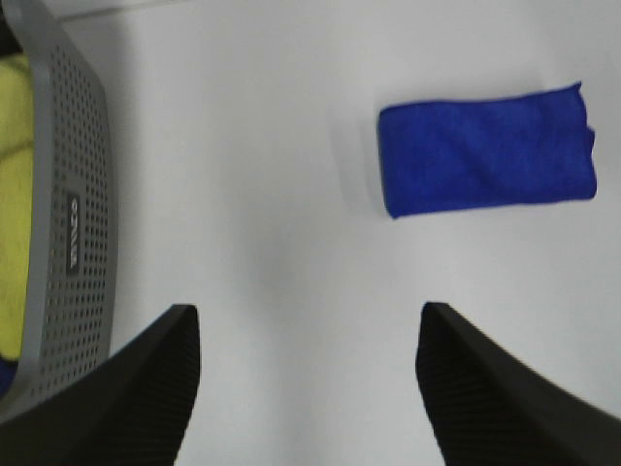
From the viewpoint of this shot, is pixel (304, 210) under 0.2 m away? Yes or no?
No.

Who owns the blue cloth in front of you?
I can't tell who owns it from this photo.

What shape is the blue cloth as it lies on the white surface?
It is roughly a rectangle.

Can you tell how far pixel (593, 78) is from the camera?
0.469 m.

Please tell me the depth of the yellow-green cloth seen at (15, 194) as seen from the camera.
0.306 m.

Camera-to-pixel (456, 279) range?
0.434 m.

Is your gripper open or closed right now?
It's open.

